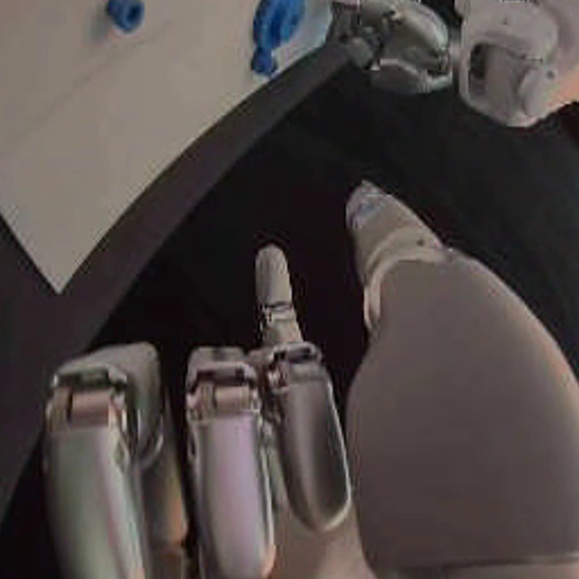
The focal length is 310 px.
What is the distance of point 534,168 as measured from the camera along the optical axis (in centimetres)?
120.9

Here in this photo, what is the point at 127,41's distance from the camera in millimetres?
138

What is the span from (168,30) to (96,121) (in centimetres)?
6.0

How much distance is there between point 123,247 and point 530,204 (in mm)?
1489

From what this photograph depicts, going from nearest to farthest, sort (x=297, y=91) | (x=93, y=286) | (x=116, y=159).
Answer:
(x=116, y=159) < (x=93, y=286) < (x=297, y=91)

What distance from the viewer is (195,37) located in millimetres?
186

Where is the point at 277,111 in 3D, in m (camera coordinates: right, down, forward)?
(-0.024, -0.204, 0.419)

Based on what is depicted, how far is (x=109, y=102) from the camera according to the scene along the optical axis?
0.156 metres

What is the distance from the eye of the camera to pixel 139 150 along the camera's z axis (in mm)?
209

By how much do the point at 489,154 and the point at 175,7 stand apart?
137.9 centimetres

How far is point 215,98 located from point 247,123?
0.110 meters

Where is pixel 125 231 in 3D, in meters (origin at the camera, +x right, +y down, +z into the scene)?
(-0.149, -0.042, 0.259)

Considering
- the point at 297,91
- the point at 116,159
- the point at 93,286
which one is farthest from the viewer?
the point at 297,91

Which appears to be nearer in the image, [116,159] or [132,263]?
[116,159]

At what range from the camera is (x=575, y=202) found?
1.254 meters

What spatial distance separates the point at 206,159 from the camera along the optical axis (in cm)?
32.6

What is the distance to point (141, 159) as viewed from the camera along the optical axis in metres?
0.217

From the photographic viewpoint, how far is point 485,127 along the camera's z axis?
1.182 meters

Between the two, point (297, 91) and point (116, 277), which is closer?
point (116, 277)

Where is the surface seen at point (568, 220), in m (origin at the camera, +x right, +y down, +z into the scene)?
(1.450, -0.333, 1.153)

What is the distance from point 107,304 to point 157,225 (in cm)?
8.1

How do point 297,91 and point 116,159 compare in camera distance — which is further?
point 297,91

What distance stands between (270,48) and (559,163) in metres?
2.058
